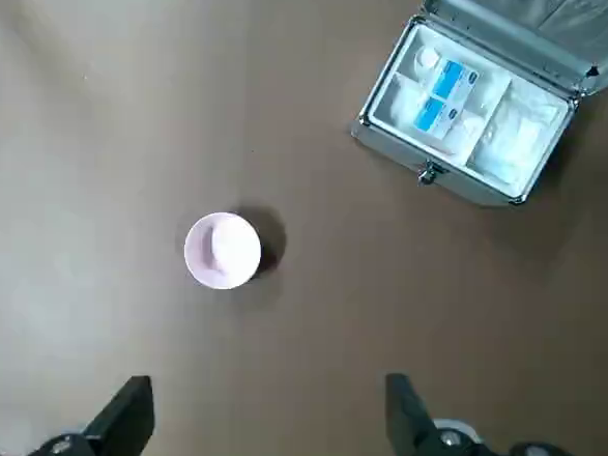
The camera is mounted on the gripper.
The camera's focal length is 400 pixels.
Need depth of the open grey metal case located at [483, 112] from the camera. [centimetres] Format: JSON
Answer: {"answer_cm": 55.3}
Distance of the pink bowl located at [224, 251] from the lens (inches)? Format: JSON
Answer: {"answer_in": 26.0}
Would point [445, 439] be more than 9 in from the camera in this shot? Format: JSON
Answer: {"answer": false}
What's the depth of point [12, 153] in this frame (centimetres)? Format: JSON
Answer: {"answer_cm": 65.7}
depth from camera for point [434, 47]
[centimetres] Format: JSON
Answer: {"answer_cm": 55.4}
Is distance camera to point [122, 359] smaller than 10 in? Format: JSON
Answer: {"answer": false}
